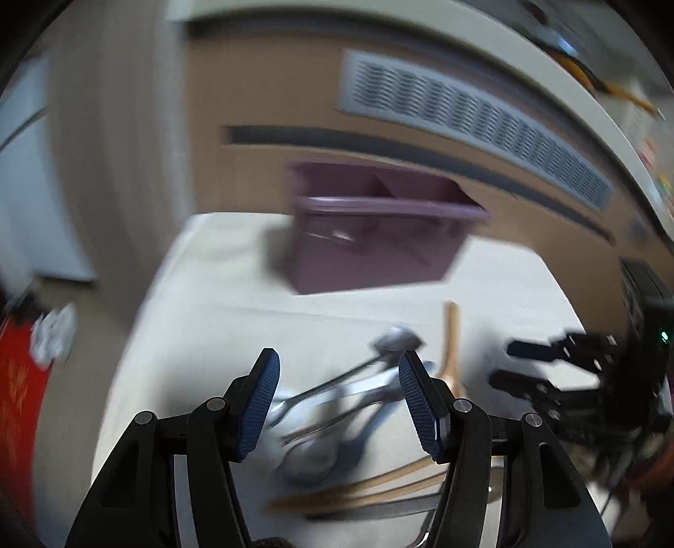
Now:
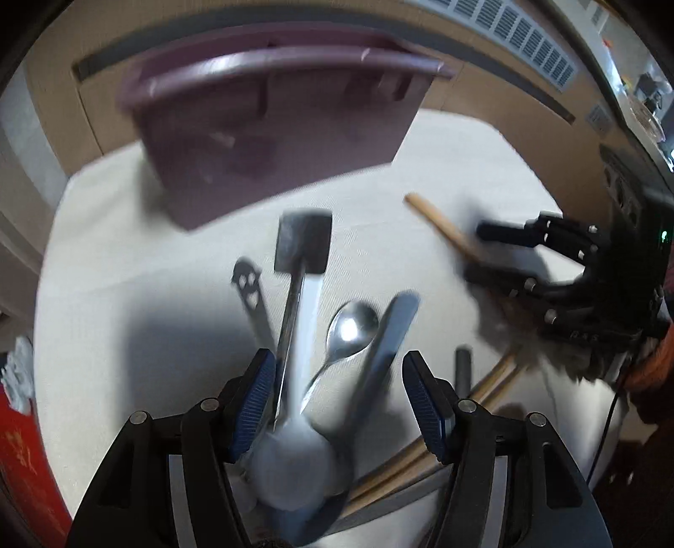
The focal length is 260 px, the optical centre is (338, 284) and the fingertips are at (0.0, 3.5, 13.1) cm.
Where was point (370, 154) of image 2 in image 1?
[428, 272]
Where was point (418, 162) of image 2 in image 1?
[464, 282]
